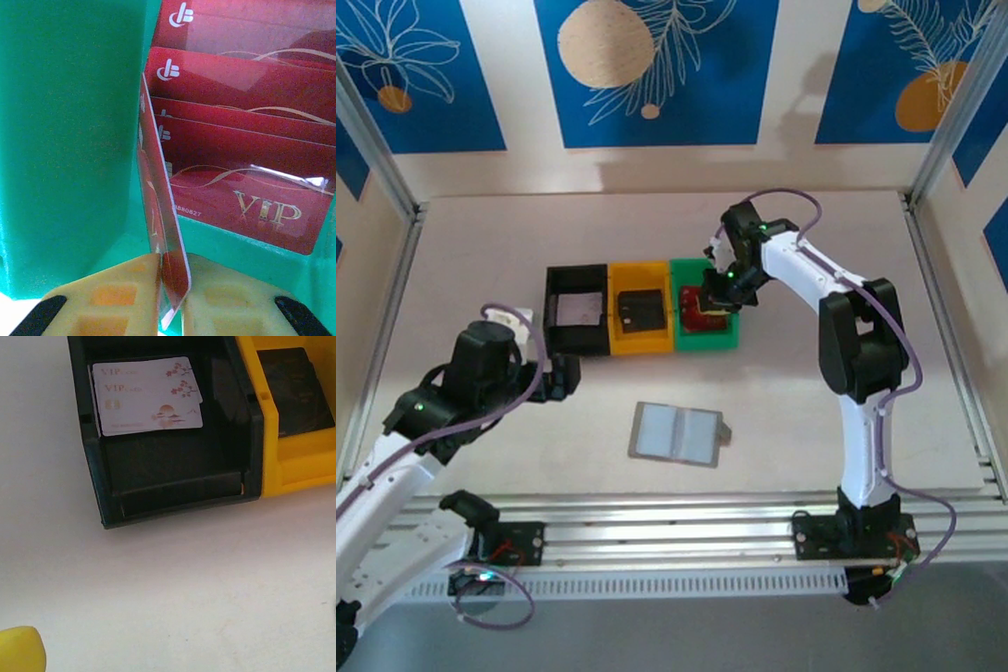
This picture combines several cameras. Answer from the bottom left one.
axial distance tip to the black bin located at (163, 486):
17 cm
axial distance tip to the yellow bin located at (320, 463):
21 cm
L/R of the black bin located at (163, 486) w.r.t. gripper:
Left
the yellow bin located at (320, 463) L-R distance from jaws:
8 cm right
